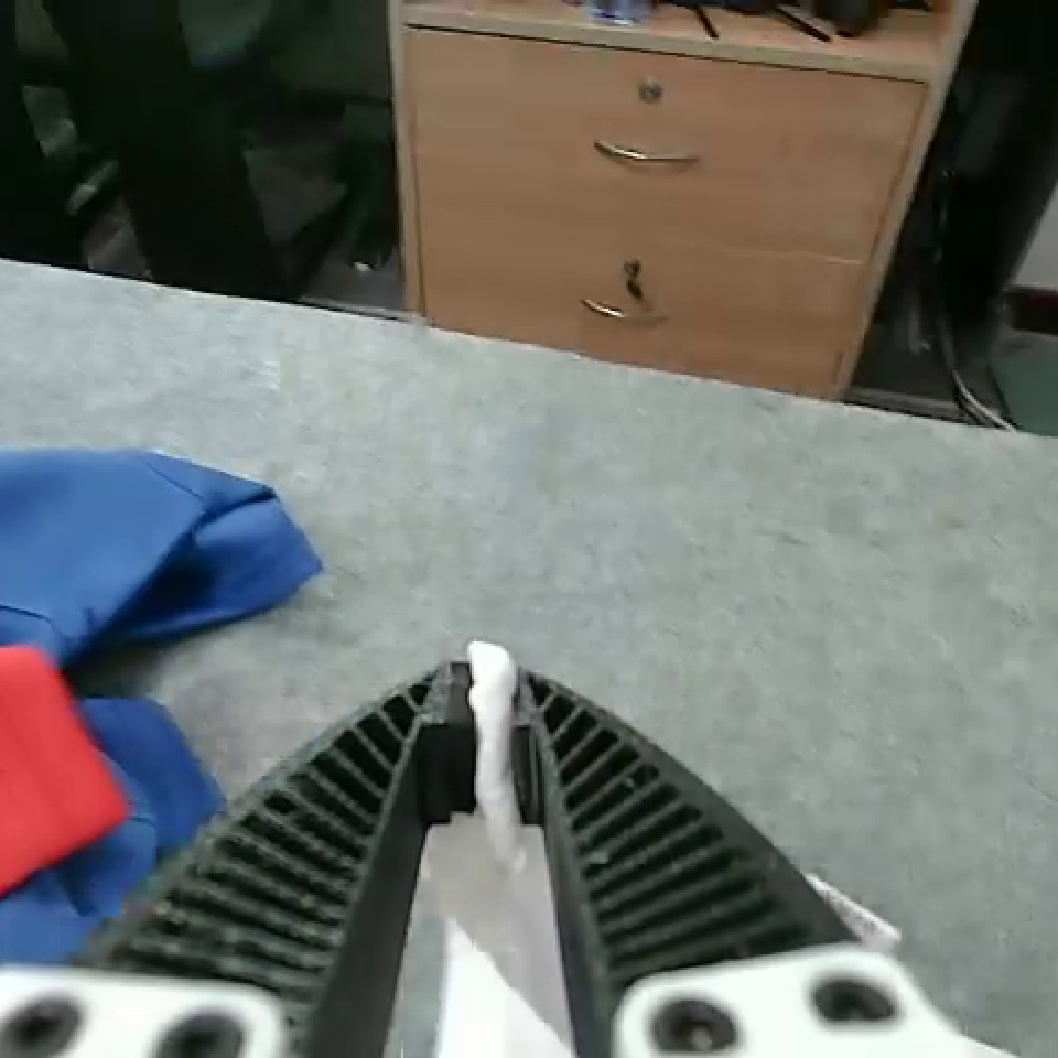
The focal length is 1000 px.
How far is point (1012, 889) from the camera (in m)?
0.256
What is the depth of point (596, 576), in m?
0.325
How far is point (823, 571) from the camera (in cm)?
32.9
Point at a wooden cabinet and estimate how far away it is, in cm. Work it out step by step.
Pixel: (668, 201)
Edges: (404, 199), (909, 199)
Span in pixels = 909 - 404 = 505 px
Real span ≈ 56.1 cm
Distance = focal length * real span / span in pixels = 1000 * 56.1 / 505 = 111.1 cm
